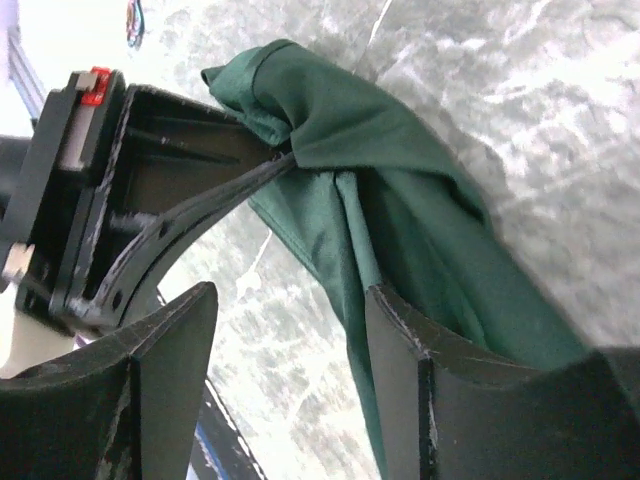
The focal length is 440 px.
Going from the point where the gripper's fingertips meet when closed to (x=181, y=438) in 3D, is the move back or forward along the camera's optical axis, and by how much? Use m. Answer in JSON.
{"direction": "back", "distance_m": 0.043}

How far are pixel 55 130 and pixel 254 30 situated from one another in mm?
121

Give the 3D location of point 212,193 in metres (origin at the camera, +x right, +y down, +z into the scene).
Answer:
(-0.045, -0.020, 0.181)

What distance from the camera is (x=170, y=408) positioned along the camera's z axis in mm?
98

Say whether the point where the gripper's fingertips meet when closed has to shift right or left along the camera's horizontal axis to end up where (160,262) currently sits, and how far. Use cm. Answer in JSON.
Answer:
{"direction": "left", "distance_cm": 5.8}

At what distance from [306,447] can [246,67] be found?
0.752 feet

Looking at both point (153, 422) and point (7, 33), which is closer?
point (153, 422)

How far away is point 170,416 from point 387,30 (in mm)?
159

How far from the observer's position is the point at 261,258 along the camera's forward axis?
27.0 centimetres

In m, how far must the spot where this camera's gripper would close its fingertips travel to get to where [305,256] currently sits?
0.089

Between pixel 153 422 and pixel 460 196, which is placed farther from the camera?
pixel 460 196

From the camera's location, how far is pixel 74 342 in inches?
6.39

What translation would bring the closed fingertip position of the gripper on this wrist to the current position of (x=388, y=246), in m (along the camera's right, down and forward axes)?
(0.039, -0.015, 0.035)

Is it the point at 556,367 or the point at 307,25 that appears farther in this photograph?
the point at 307,25

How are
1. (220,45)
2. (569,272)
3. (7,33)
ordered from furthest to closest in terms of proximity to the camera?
(7,33) > (220,45) > (569,272)

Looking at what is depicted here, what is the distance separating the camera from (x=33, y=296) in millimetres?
145

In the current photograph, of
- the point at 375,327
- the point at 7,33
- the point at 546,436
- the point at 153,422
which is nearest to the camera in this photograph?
the point at 546,436

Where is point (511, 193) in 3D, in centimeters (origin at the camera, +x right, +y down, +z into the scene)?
(6.8, -1.7, 15.5)

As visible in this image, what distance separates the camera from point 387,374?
0.109m

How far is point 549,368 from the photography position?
5.75 inches

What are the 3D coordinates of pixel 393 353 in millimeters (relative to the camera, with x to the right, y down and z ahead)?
(17, 26, 100)

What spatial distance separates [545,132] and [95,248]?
0.520 feet

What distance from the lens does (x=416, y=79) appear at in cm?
17.1

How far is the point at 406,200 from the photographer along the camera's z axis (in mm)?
166

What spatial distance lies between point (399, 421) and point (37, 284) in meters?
0.121

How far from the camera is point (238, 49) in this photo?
24.3cm
